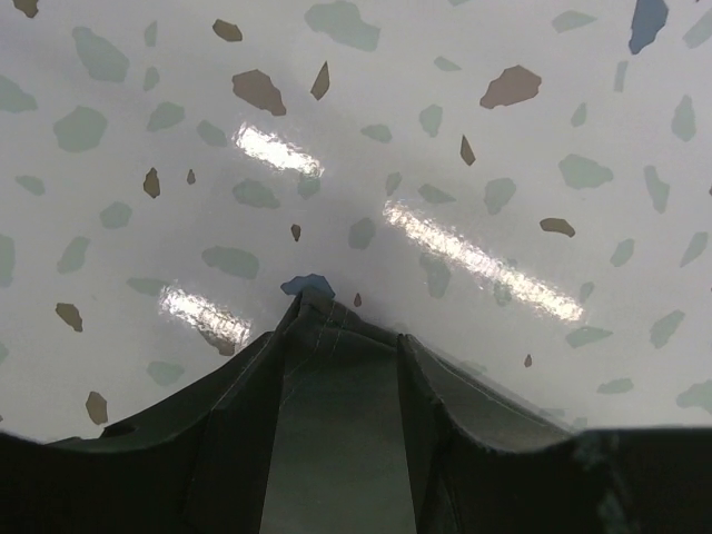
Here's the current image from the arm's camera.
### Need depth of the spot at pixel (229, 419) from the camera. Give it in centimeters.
Somewhere near 8.3 centimeters.

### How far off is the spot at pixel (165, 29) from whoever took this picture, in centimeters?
It's roughly 14.7 centimeters from the lens.

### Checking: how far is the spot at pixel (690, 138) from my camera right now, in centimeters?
15.9 centimeters.

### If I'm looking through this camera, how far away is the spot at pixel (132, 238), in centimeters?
Roughly 15.8 centimeters from the viewpoint.

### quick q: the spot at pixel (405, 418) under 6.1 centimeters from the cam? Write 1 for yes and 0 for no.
0

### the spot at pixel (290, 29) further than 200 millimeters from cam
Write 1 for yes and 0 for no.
0

